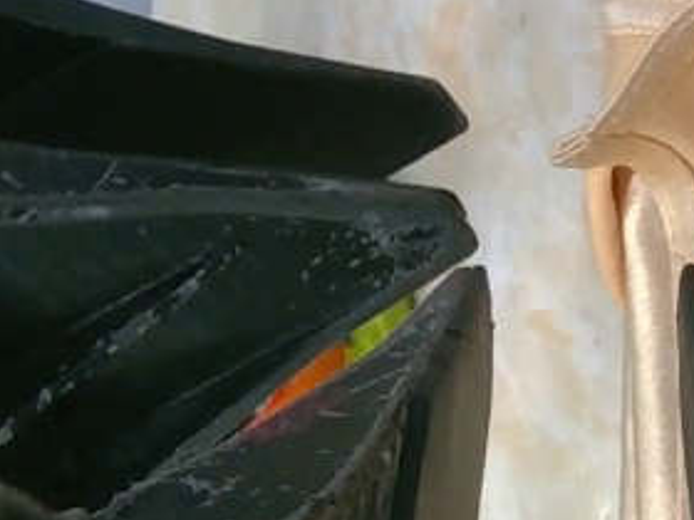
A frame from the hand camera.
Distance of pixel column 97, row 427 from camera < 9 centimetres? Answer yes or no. no
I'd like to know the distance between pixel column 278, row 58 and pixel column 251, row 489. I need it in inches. 4.9 inches
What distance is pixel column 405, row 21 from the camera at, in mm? 316 millimetres
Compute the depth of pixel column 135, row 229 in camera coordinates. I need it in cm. 16.9 centimetres
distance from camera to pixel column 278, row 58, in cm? 19.5 centimetres
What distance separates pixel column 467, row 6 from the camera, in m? 0.279 metres
